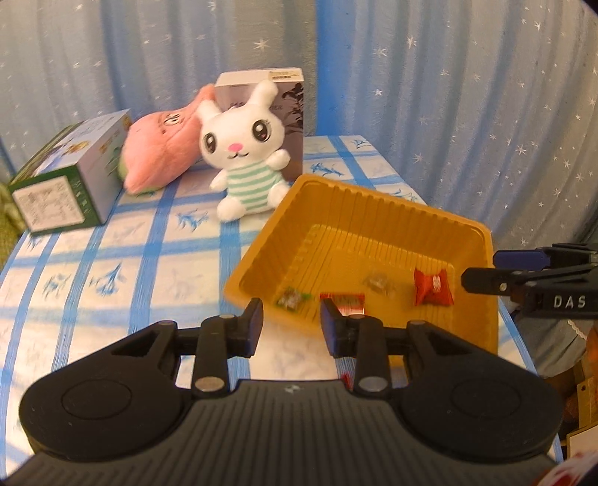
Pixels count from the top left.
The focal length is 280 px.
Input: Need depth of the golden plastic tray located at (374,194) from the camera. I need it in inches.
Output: I'd say 13.7 inches.
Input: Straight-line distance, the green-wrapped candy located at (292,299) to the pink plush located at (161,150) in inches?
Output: 12.7 inches
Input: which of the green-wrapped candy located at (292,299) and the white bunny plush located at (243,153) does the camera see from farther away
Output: The more distant is the white bunny plush.
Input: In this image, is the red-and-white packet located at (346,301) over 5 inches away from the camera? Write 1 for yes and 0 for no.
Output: 1
